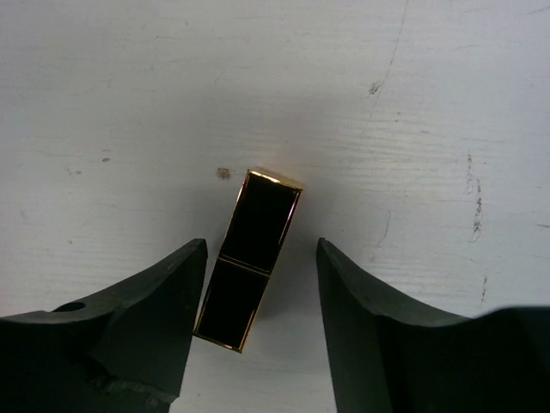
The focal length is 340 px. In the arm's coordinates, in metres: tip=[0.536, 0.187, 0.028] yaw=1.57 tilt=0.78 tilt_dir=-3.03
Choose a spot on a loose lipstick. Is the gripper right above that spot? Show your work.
Loose lipstick: pixel (248, 259)
Spot straight below the gripper: (261, 249)
Offset right in the picture ≈ -0.003 m
Offset up in the picture ≈ 0.000 m
Picture right, in the arm's axes = (cos(yaw), sin(yaw)) = (cos(1.57), sin(1.57)) = (0.001, 1.000)
Picture up, in the arm's axes = (-sin(yaw), cos(yaw)) = (-1.000, 0.001)
Move = offset right × picture right + offset up × picture up = -0.003 × (0.001, 1.000) + 0.000 × (-1.000, 0.001) = (0.000, -0.003) m
Target = tip + move = (0.536, 0.187) + (0.000, -0.003) = (0.536, 0.184) m
Length of the move = √(0.000² + (-0.003)²) = 0.003 m
Lined up (within 0.02 m)? 0.003 < 0.02, so yes
